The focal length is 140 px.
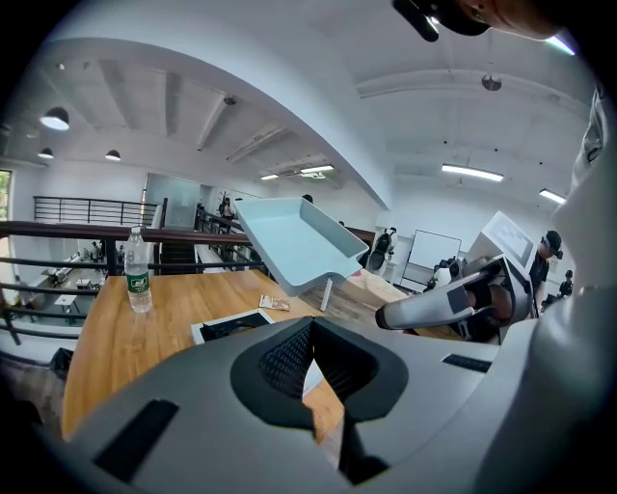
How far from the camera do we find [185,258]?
3610 mm

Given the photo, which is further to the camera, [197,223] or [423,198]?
[197,223]

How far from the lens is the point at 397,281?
3555mm

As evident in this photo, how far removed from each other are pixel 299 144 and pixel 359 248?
4.329 meters

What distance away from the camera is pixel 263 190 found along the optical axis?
612.5cm

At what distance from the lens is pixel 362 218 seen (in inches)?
173.06

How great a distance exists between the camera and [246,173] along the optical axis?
546.3 centimetres

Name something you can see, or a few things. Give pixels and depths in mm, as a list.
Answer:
- pan (299,236): 277 mm
- stove (232,326): 388 mm

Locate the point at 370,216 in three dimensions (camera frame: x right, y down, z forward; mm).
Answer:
(1876, -905, 4242)

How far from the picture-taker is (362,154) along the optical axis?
6.681 feet

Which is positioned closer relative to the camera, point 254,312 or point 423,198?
point 254,312

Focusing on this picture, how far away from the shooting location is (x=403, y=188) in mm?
3500

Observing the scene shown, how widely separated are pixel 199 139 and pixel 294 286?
5.950 metres

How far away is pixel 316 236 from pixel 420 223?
4154mm

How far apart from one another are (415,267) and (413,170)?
8.470 feet

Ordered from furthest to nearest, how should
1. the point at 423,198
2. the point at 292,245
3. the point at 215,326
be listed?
the point at 423,198
the point at 215,326
the point at 292,245

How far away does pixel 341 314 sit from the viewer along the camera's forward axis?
201.4cm

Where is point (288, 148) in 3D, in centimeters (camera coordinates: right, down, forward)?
(-61.9, -290.7, 382.7)
